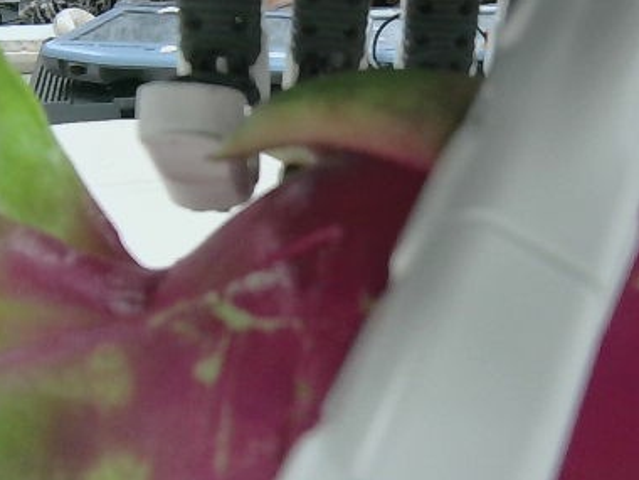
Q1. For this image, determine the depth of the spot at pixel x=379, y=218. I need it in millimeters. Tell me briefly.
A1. Roughly 93 millimetres from the viewpoint.

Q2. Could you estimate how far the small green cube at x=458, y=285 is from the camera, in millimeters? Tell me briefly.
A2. This image doesn't seem to have a small green cube in it.

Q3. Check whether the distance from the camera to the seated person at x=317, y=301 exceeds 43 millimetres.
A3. I don't see a seated person.

